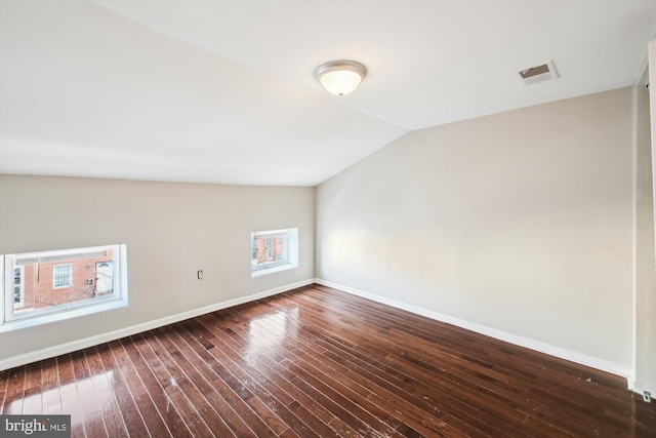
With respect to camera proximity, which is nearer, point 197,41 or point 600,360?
point 197,41

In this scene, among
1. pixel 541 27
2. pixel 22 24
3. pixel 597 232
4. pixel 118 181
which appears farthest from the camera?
pixel 118 181

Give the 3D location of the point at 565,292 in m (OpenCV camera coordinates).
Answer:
(2.28, 0.71, 2.72)

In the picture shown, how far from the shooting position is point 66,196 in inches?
109

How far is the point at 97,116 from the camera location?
6.60ft

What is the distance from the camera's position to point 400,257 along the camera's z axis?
3988mm

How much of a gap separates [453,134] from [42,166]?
4.13 meters

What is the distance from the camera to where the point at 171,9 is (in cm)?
135

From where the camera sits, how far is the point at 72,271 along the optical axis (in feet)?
9.89

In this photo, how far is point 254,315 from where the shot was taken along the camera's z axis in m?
3.74

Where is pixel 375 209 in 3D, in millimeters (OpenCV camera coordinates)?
(715, -138, 4246)

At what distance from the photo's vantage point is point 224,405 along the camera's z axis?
83.0 inches

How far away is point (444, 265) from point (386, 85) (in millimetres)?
2304

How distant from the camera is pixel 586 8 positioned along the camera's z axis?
139 centimetres

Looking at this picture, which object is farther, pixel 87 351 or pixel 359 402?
pixel 87 351

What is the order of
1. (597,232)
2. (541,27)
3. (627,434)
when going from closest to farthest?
(541,27)
(627,434)
(597,232)

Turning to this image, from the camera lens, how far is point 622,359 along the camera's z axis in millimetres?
2480

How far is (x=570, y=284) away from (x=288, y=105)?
123 inches

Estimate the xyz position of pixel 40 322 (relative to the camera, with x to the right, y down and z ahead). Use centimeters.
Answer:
(-273, 98, 269)

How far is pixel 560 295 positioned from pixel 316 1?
324 centimetres

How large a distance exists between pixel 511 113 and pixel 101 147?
12.8ft

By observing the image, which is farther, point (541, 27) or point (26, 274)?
point (26, 274)

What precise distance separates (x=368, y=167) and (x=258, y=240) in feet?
6.80
